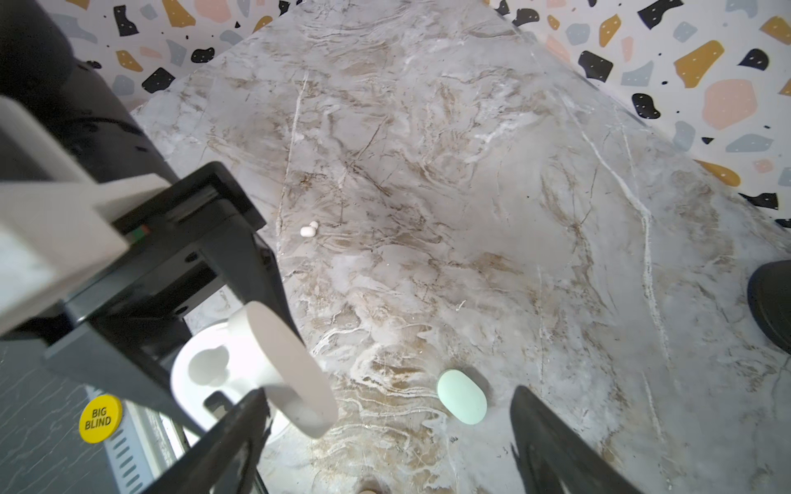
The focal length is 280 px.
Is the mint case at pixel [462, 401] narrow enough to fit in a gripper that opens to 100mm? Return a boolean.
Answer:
true
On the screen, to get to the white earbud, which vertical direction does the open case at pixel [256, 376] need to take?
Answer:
up
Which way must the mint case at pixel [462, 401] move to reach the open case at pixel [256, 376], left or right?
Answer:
left
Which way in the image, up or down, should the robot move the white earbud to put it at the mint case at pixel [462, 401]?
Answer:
down
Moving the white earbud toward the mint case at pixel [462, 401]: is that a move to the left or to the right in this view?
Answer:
right
